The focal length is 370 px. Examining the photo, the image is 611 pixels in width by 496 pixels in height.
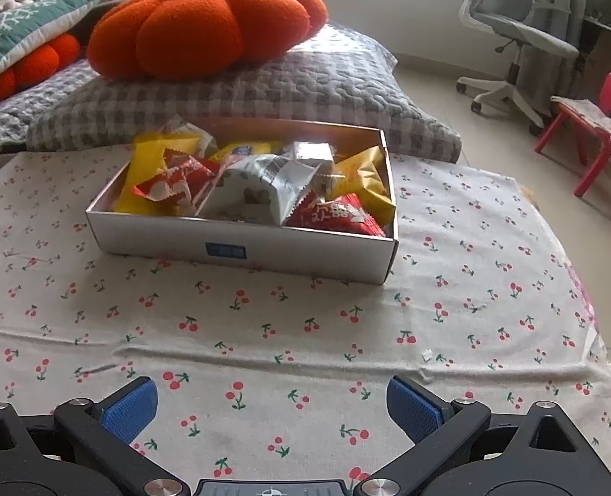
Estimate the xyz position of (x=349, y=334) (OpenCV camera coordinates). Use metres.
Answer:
(0.031, 0.059, 0.251)

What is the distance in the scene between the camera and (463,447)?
0.222ft

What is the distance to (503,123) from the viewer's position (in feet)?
4.996

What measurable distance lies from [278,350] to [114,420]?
15.8 cm

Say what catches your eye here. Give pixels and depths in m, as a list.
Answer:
- white-green packet (262, 191): 0.264 m
- cherry-print cloth (272, 325): 0.253 m
- grey checked cushion (223, 97): 0.448 m
- white box (242, 243): 0.273 m
- orange pumpkin pillow (203, 32): 0.385 m

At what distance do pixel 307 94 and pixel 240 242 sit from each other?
10.46 inches

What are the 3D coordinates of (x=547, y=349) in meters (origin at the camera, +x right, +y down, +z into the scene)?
(0.197, 0.074, 0.243)

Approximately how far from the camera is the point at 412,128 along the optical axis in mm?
447

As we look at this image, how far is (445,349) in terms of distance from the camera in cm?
24.4

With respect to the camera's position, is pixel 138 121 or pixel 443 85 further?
pixel 443 85

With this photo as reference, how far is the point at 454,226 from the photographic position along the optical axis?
0.349 metres

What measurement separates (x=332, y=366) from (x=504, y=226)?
255mm

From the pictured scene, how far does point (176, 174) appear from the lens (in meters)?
0.278

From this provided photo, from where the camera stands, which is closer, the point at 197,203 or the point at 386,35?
the point at 197,203

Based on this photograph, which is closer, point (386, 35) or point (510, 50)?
point (510, 50)

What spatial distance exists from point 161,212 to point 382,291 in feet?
0.604

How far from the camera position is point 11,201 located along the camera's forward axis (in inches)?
14.84

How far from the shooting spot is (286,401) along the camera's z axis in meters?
0.211
